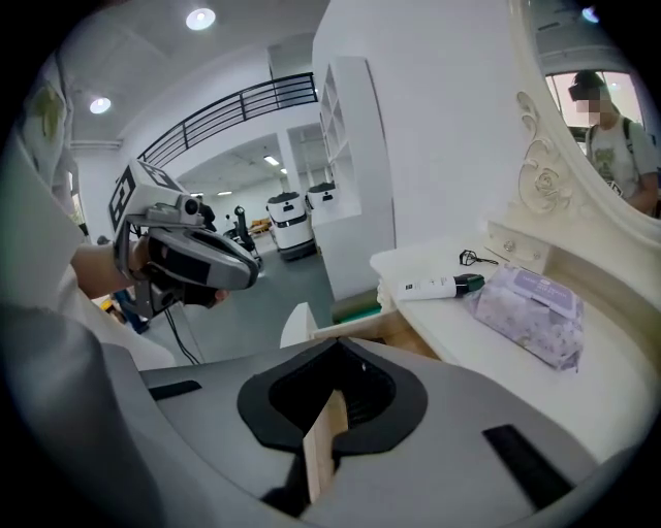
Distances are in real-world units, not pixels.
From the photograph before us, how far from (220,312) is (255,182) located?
11.979 feet

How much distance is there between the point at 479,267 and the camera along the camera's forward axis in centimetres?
26.0

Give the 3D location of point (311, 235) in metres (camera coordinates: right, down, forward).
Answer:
(-0.369, -0.424, 2.495)

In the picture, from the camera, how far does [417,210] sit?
81.2 centimetres

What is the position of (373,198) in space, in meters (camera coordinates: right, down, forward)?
(0.279, -0.451, 1.049)

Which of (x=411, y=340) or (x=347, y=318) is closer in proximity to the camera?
(x=411, y=340)

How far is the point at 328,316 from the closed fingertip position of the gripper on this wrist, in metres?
1.344

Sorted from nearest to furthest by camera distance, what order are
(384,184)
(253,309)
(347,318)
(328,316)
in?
(384,184), (347,318), (328,316), (253,309)

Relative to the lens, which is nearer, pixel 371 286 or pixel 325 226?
pixel 325 226

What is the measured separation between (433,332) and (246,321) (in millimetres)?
1753

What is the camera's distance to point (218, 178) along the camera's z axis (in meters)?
3.546

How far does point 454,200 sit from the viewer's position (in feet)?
1.719

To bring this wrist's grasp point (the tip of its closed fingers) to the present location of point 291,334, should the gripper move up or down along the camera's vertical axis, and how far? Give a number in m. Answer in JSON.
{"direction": "down", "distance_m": 0.088}

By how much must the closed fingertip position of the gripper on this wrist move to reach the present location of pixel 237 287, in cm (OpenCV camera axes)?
(-7.5, -3.1, 1.3)

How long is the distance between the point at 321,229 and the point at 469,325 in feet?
3.431

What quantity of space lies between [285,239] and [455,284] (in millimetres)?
2389

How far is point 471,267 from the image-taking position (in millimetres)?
271

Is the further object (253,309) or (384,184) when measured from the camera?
(253,309)

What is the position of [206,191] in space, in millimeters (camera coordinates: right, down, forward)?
(-3755, -2070, 3593)

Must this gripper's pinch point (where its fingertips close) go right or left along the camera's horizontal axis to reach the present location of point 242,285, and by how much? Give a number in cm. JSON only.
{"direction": "left", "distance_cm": 7.1}

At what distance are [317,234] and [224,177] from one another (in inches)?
173.95

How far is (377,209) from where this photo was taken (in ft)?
3.565

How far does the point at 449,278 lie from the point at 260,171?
482.1 centimetres

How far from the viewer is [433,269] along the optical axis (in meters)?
0.306

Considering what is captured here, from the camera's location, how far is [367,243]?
119.9cm

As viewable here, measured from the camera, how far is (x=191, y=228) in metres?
0.141

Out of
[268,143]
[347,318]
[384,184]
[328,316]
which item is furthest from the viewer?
[268,143]
